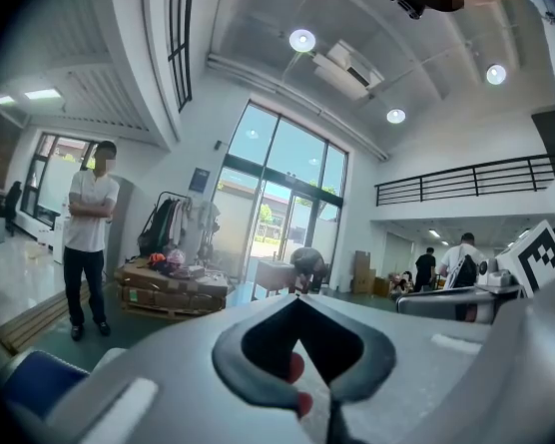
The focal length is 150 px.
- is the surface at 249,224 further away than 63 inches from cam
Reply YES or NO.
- YES
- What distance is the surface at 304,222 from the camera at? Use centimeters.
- Somewhere near 373.4 centimeters.
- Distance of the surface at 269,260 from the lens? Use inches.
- About 94.9 inches.
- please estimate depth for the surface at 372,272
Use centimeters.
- Maybe 404.6 centimeters.
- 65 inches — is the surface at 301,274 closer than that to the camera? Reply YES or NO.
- NO
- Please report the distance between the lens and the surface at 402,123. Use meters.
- The camera is 3.504 meters from the surface at 402,123.
